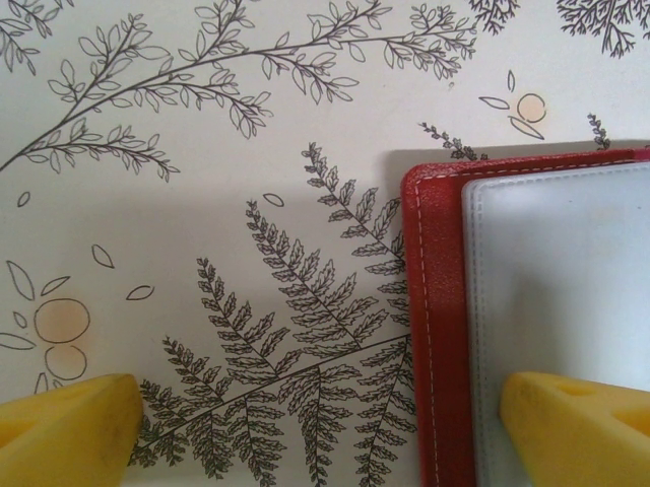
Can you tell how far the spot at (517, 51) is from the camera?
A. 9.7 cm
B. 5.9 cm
A
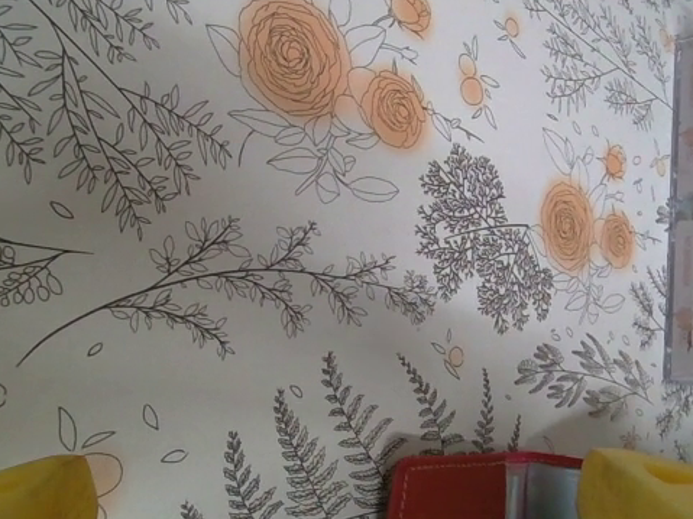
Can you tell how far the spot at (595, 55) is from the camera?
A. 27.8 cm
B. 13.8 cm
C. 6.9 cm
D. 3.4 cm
A
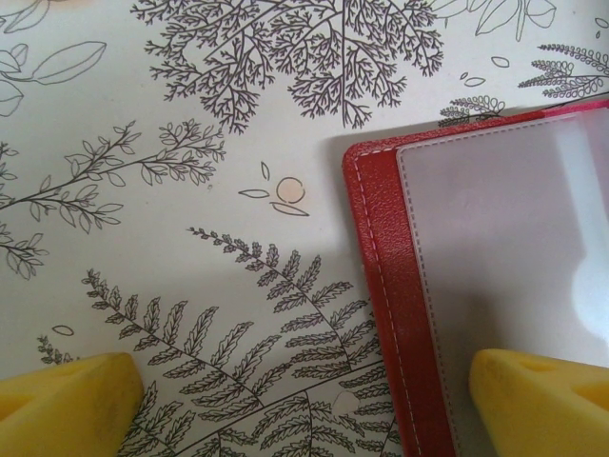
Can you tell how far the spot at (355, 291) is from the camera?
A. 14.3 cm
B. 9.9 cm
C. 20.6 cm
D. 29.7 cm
B
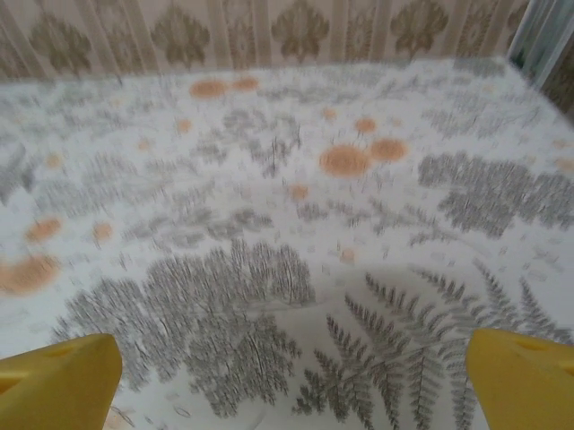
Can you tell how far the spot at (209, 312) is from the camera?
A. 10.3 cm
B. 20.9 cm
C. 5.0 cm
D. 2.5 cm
B
